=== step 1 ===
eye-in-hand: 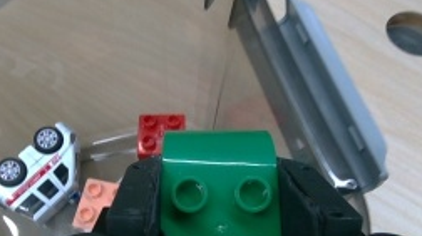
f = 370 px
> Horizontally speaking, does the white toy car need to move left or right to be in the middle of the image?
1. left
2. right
2
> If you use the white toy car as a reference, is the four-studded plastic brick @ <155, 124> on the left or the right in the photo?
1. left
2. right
2
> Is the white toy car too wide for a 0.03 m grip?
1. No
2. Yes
2
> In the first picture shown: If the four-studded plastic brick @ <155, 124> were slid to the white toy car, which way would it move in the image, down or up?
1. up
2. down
2
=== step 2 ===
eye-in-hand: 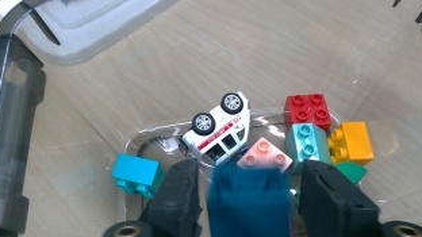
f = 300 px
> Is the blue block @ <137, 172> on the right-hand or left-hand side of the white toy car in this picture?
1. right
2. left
2
